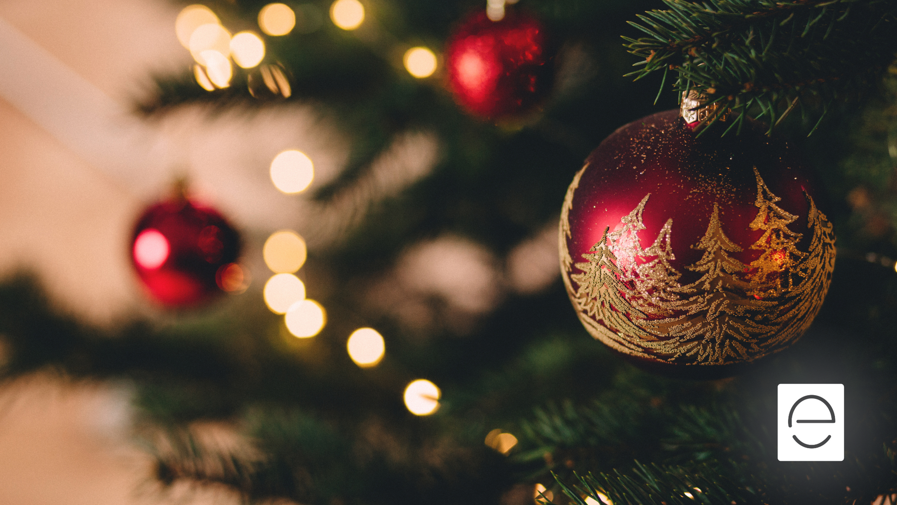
The range from the camera to the dark red bauble at column 694, row 245 is 157 millimetres.
In camera coordinates, the spot at pixel column 760, row 243 has a depth of 158 millimetres.
The vector from the spot at pixel column 711, row 328 to the dark red bauble at column 694, row 245 has a length of 27 millimetres.
The 3D distance between the spot at pixel column 714, row 304 and the spot at pixel column 644, row 300 comes to 19 millimetres.
The spot at pixel column 711, row 328 sits 165 millimetres from the camera.
